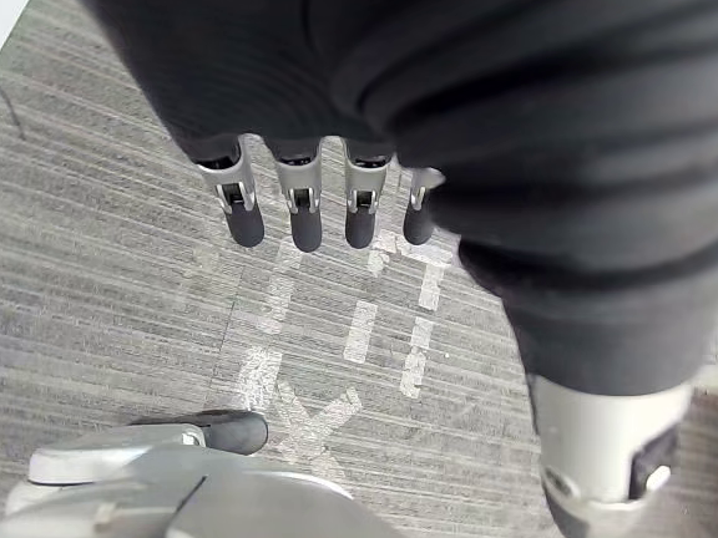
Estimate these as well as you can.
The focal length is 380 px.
- Taking depth into account, what's the distance between the grey carpet @ (114, 290) and the spot at pixel (221, 34) (cm)? Just the number.
= 55.9
- Camera-to-grey carpet @ (114, 290) range (cm)? Just the number.
= 52.3
- Determine whether the spot at pixel (461, 531) is positioned at a distance of less than 30 centimeters from the camera.
= no
- I want to know how far the spot at pixel (226, 275) is from the camera. (Unit: cm) Just the number.
= 56.3
